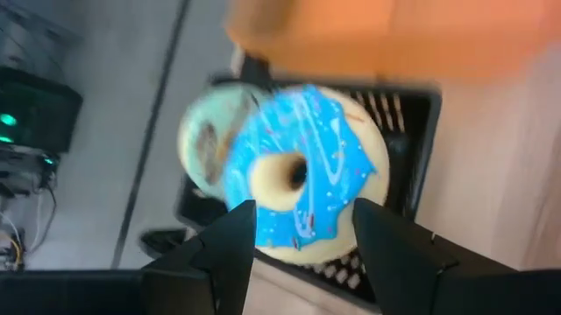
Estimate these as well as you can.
[request] What move do the gripper fingers need, in their own frame, to reach the doughnut at 215,116?
A. 5.3 cm right, then 2.0 cm up, then 8.2 cm forward
B. 5.3 cm left, then 2.0 cm up, then 8.2 cm forward
[reply] B.
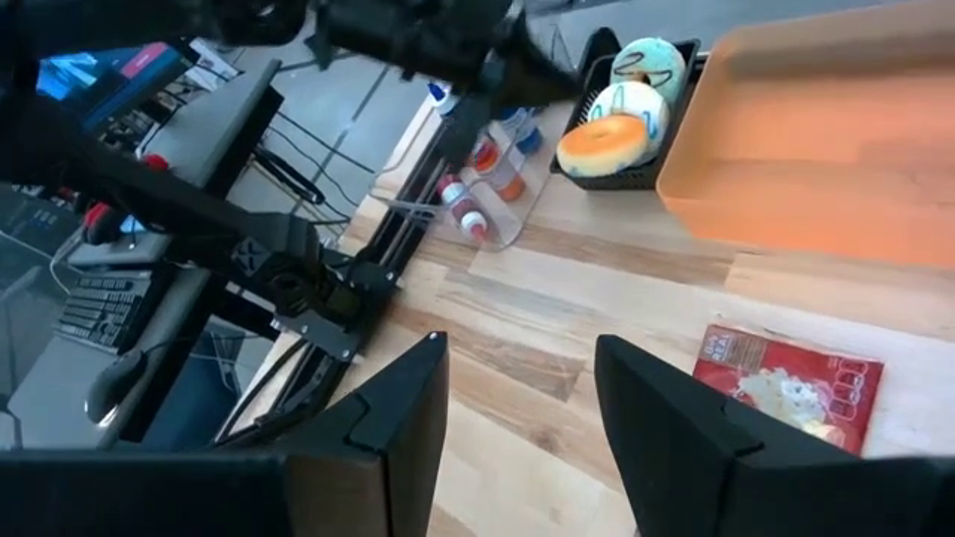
[request] What move do the gripper fingers need, in their own frame, to reach the red popcorn packet at 811,387?
A. 20.4 cm left, then 12.4 cm up, then 16.9 cm forward
B. 20.4 cm right, then 12.4 cm down, then 16.9 cm forward
C. 20.4 cm left, then 12.4 cm down, then 16.9 cm forward
D. 20.4 cm right, then 12.4 cm up, then 16.9 cm forward
[reply] B.
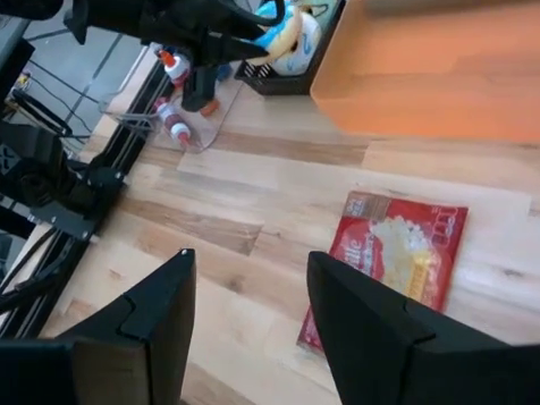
[request] What move do the gripper fingers need, in their own frame, to reach the black basket at 271,85?
A. 6.0 cm left, then 2.9 cm down, then 41.8 cm forward
B. 6.0 cm right, then 2.9 cm up, then 41.8 cm forward
C. 6.0 cm left, then 2.9 cm up, then 41.8 cm forward
D. 6.0 cm right, then 2.9 cm down, then 41.8 cm forward
[reply] B.
